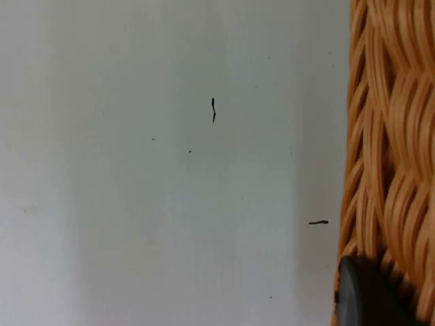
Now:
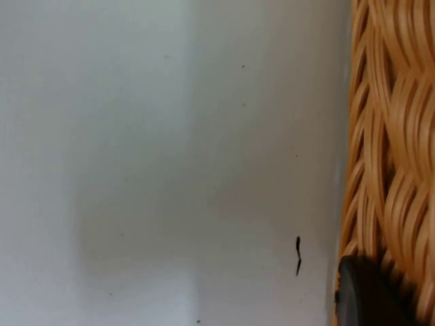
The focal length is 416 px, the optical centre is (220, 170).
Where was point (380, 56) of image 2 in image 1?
moved
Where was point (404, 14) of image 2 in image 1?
moved
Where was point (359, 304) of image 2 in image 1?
on the gripper
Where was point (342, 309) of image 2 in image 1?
on the gripper
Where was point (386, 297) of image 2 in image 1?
on the gripper
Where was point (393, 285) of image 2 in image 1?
on the gripper
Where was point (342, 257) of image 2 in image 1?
on the gripper
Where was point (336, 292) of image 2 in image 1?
on the gripper
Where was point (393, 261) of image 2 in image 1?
on the gripper
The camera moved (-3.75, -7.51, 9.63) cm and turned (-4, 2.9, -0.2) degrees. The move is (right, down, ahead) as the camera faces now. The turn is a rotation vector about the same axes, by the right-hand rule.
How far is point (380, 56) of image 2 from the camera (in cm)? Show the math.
Same point in image 1: it moved, so can't triangulate
Depth by eye ≈ 9.4 cm
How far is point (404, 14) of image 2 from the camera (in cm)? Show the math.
Same point in image 1: it moved, so can't triangulate
Depth by eye ≈ 8.8 cm
